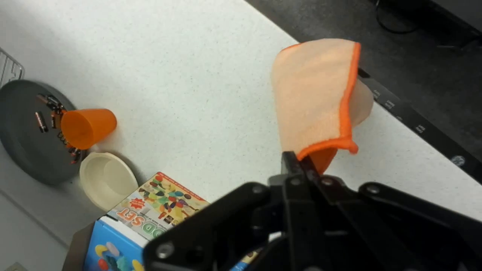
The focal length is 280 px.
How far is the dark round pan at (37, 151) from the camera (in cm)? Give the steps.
Actual span ≈ 25.5 cm
Edges: (27, 80), (51, 184)
Apparent span = √((51 − 27)² + (184 − 80)²) = 107 px
Distance = focal length × actual span / apparent span = 280 × 25.5 / 107 = 66.7 cm
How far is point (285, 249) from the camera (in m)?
0.086
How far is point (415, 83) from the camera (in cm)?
117.6
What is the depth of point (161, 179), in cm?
59.7
